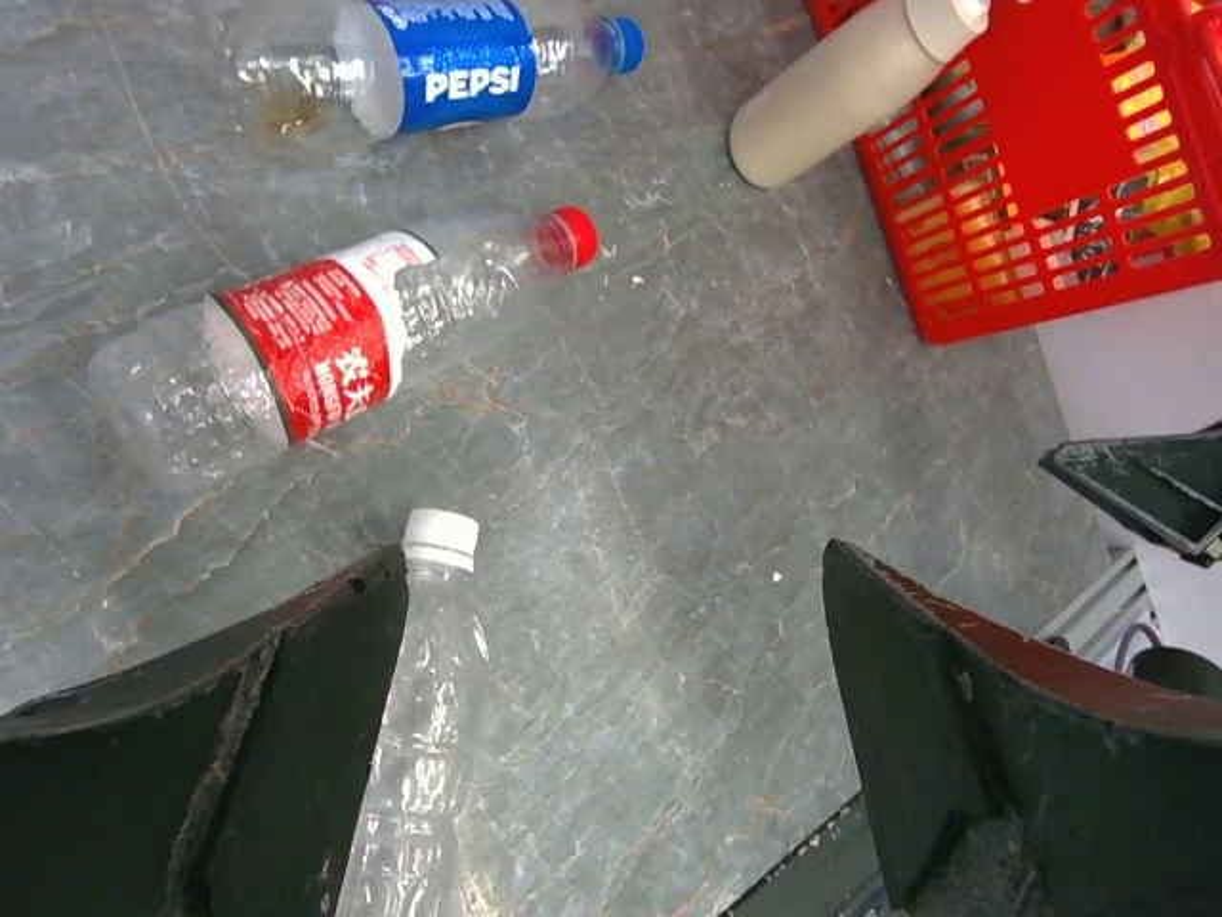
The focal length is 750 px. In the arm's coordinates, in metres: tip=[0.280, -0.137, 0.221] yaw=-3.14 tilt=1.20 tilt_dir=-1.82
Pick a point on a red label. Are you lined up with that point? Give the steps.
Red label: pixel (312, 323)
Going straight down, the gripper lands at: (347, 615)
Error right in the picture ≈ -0.038 m
Error up in the picture ≈ 0.100 m
Picture right, in the arm's axes = (cos(yaw), sin(yaw)) = (cos(-3.14), sin(-3.14)) = (-1.000, -0.002)
Picture up, in the arm's axes = (-sin(yaw), cos(yaw)) = (0.002, -1.000)
Move = error right × picture right + error up × picture up = -0.038 × (-1.000, -0.002) + 0.100 × (0.002, -1.000) = (0.038, -0.100) m
Target = tip + move = (0.280, -0.137) + (0.038, -0.100) = (0.318, -0.237) m
Distance to move = √(0.038² + (-0.100)²) = 0.107 m
Lined up (within 0.02 m)? 0.107 ≥ 0.02, so no
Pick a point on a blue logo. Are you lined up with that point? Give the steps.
Blue logo: pixel (468, 67)
Going straight down, the gripper lands at: (347, 615)
Error right in the picture ≈ 0.016 m
Error up in the picture ≈ 0.245 m
Picture right, in the arm's axes = (cos(yaw), sin(yaw)) = (cos(-3.14), sin(-3.14)) = (-1.000, -0.002)
Picture up, in the arm's axes = (-sin(yaw), cos(yaw)) = (0.002, -1.000)
Move = error right × picture right + error up × picture up = 0.016 × (-1.000, -0.002) + 0.245 × (0.002, -1.000) = (-0.016, -0.245) m
Target = tip + move = (0.280, -0.137) + (-0.016, -0.245) = (0.264, -0.382) m
Distance to move = √((-0.016)² + (-0.245)²) = 0.246 m
Lined up (within 0.02 m)? 0.246 ≥ 0.02, so no
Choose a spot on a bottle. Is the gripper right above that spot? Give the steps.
Bottle: pixel (243, 373)
Going straight down, the gripper lands at: (347, 615)
Error right in the picture ≈ -0.058 m
Error up in the picture ≈ 0.077 m
Picture right, in the arm's axes = (cos(yaw), sin(yaw)) = (cos(-3.14), sin(-3.14)) = (-1.000, -0.002)
Picture up, in the arm's axes = (-sin(yaw), cos(yaw)) = (0.002, -1.000)
Move = error right × picture right + error up × picture up = -0.058 × (-1.000, -0.002) + 0.077 × (0.002, -1.000) = (0.058, -0.077) m
Target = tip + move = (0.280, -0.137) + (0.058, -0.077) = (0.338, -0.214) m
Distance to move = √(0.058² + (-0.077)²) = 0.096 m
Lined up (within 0.02 m)? 0.096 ≥ 0.02, so no
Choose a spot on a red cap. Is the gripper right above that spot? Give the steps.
Red cap: pixel (566, 230)
Going straight down, the gripper lands at: (347, 615)
Error right in the picture ≈ 0.077 m
Error up in the picture ≈ 0.188 m
Picture right, in the arm's axes = (cos(yaw), sin(yaw)) = (cos(-3.14), sin(-3.14)) = (-1.000, -0.002)
Picture up, in the arm's axes = (-sin(yaw), cos(yaw)) = (0.002, -1.000)
Move = error right × picture right + error up × picture up = 0.077 × (-1.000, -0.002) + 0.188 × (0.002, -1.000) = (-0.077, -0.188) m
Target = tip + move = (0.280, -0.137) + (-0.077, -0.188) = (0.203, -0.325) m
Distance to move = √((-0.077)² + (-0.188)²) = 0.203 m
Lined up (within 0.02 m)? 0.203 ≥ 0.02, so no
